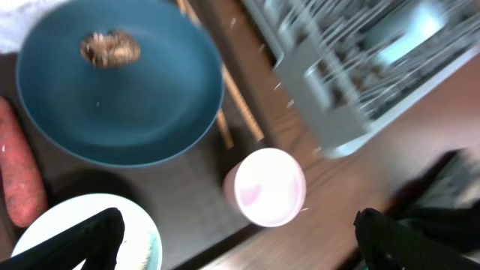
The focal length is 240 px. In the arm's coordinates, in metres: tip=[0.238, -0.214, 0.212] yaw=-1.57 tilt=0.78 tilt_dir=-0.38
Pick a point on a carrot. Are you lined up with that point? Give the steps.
Carrot: at (24, 190)
Where the gripper would land, going straight down: (179, 205)
Gap right in the image ≈ -0.145 m
Gap up in the image ≈ 0.014 m
Image right, in the arm's axes = (cos(yaw), sin(yaw)) = (cos(-1.57), sin(-1.57)) = (0.001, -1.000)
Image up, in the arm's axes = (-sin(yaw), cos(yaw)) = (1.000, 0.001)
Move = gap right × image right + gap up × image up = -0.145 × (0.001, -1.000) + 0.014 × (1.000, 0.001) = (0.014, 0.145) m
Goal = tip + move = (0.238, -0.214) + (0.014, 0.145) = (0.252, -0.069) m
Length of the move = √(0.014² + 0.145²) = 0.146 m
Lined up (within 0.02 m)? 0.146 ≥ 0.02, so no
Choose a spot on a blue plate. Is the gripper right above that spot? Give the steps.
Blue plate: at (127, 115)
Where the gripper would land, going straight down: (179, 205)
Gap right in the image ≈ -0.068 m
Gap up in the image ≈ 0.104 m
Image right, in the arm's axes = (cos(yaw), sin(yaw)) = (cos(-1.57), sin(-1.57)) = (0.001, -1.000)
Image up, in the arm's axes = (-sin(yaw), cos(yaw)) = (1.000, 0.001)
Move = gap right × image right + gap up × image up = -0.068 × (0.001, -1.000) + 0.104 × (1.000, 0.001) = (0.104, 0.068) m
Goal = tip + move = (0.238, -0.214) + (0.104, 0.068) = (0.342, -0.146) m
Length of the move = √(0.104² + 0.068²) = 0.124 m
Lined up (within 0.02 m)? 0.124 ≥ 0.02, so no
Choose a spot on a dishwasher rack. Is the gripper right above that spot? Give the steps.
Dishwasher rack: at (367, 52)
Where the gripper would land, going straight down: (179, 205)
Gap right in the image ≈ 0.297 m
Gap up in the image ≈ 0.253 m
Image right, in the arm's axes = (cos(yaw), sin(yaw)) = (cos(-1.57), sin(-1.57)) = (0.001, -1.000)
Image up, in the arm's axes = (-sin(yaw), cos(yaw)) = (1.000, 0.001)
Move = gap right × image right + gap up × image up = 0.297 × (0.001, -1.000) + 0.253 × (1.000, 0.001) = (0.253, -0.297) m
Goal = tip + move = (0.238, -0.214) + (0.253, -0.297) = (0.491, -0.511) m
Length of the move = √(0.253² + (-0.297)²) = 0.390 m
Lined up (within 0.02 m)? 0.390 ≥ 0.02, so no
